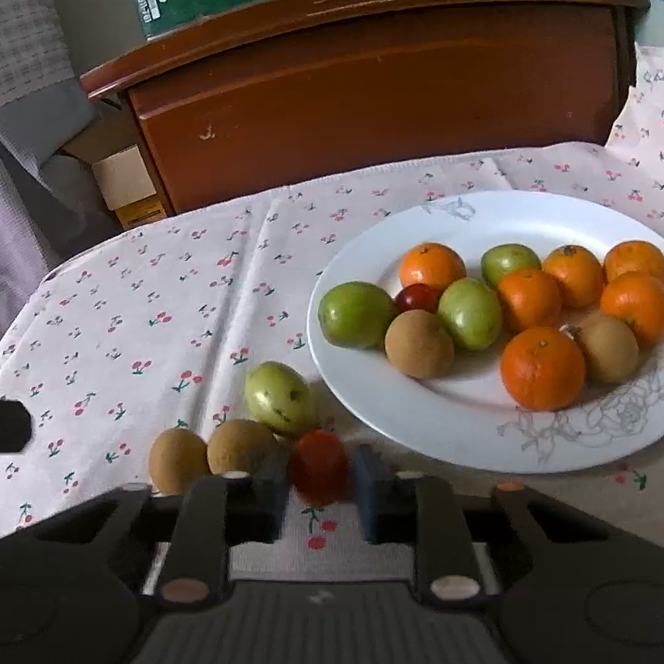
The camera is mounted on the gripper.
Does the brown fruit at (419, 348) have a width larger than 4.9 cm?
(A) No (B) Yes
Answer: A
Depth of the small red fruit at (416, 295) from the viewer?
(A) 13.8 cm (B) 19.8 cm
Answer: B
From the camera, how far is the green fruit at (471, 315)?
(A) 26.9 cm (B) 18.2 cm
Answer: B
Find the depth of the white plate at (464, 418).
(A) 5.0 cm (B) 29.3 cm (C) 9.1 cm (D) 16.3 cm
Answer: D
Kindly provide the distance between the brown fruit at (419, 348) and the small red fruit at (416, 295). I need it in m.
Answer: 0.030 m
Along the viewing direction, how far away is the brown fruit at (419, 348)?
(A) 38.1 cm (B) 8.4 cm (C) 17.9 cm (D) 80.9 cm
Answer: C
